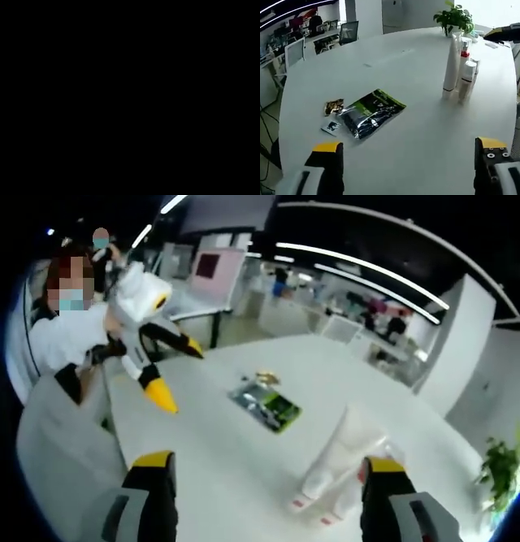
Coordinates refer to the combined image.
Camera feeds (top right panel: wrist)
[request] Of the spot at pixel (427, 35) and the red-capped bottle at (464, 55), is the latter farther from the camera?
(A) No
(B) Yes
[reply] (A) No
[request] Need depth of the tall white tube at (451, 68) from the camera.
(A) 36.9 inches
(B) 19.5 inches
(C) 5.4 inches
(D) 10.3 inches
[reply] (D) 10.3 inches
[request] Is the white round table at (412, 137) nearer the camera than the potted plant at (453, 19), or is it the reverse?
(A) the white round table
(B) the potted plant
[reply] (A) the white round table
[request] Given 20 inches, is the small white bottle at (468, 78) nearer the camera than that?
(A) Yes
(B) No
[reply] (A) Yes
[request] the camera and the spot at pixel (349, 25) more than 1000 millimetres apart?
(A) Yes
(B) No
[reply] (A) Yes
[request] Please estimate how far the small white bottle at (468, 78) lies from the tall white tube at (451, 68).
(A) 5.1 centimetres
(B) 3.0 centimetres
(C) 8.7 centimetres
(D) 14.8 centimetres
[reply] (A) 5.1 centimetres
